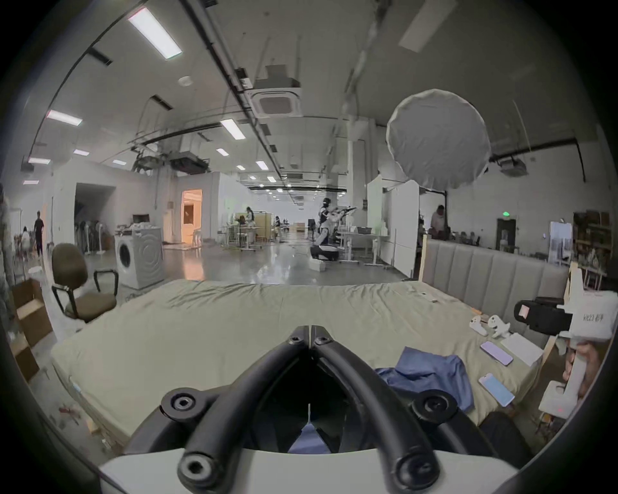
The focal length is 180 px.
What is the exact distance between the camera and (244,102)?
318.1cm

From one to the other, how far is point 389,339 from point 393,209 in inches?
144.88

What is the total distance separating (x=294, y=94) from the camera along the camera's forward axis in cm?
252.8

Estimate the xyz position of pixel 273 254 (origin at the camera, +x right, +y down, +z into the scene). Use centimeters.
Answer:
(-100.9, 20.0, 510.5)

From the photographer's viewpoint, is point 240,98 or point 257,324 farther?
point 240,98

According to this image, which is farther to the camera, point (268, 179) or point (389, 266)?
point (268, 179)

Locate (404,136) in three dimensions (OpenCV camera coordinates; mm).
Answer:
(730, -855, 1121)

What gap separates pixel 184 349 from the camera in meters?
0.467

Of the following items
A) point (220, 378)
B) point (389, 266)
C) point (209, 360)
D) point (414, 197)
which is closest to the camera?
point (220, 378)

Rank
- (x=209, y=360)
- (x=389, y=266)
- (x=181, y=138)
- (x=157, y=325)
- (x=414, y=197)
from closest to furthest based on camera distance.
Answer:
(x=209, y=360)
(x=157, y=325)
(x=414, y=197)
(x=389, y=266)
(x=181, y=138)

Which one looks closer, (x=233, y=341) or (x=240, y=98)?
(x=233, y=341)

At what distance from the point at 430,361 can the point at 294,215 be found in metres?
7.800

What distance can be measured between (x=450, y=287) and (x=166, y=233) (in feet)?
27.142

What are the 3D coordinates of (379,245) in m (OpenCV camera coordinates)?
(1.892, -0.053, 4.745)

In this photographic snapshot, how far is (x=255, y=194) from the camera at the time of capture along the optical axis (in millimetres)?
7564

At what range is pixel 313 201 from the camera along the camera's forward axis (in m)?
8.007

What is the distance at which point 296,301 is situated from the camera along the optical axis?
0.988 m

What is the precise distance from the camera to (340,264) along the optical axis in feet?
13.483

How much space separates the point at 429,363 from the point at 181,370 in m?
0.774

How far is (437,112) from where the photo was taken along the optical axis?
824 mm

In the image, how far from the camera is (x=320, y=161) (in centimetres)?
804.8

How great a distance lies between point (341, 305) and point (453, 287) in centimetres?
77.8

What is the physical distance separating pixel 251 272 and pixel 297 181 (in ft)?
19.587
